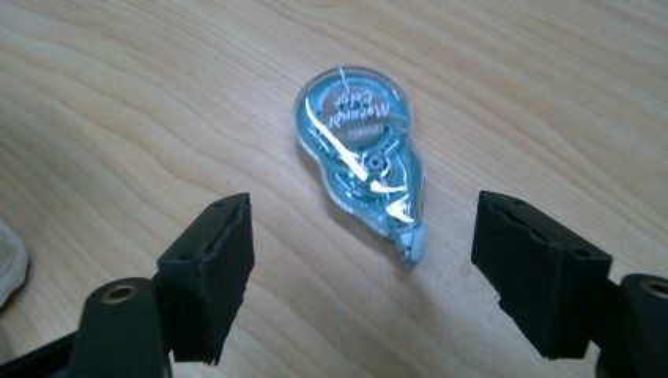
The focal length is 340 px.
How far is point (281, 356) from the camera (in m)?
0.12
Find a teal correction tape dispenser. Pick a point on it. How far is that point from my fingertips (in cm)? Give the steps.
Where the fingertips would meet: at (360, 208), depth ≈ 11.2 cm
Teal correction tape dispenser: at (353, 125), depth ≈ 14.1 cm
Forward = object depth − fingertip depth = 14.1 − 11.2 = 2.9 cm
Right of the fingertips ≈ -0.1 cm
Down from the fingertips ≈ -3.3 cm
Total distance = √(forward² + right² + down²) = √(2.9² + (-0.1)² + (-3.3)²) = 4.4 cm
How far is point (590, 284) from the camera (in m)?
0.06
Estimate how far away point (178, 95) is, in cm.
16.5
